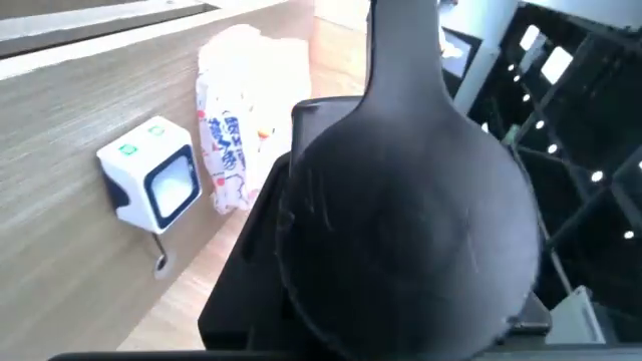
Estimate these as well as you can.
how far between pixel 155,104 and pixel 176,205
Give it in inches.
approximately 5.2 inches
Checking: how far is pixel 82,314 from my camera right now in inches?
approximately 17.9 inches
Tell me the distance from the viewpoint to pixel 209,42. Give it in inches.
approximately 17.7 inches
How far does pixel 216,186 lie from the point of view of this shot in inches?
approximately 21.7 inches
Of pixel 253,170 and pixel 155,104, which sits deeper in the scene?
pixel 253,170
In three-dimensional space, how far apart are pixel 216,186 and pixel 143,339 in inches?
approximately 10.9 inches
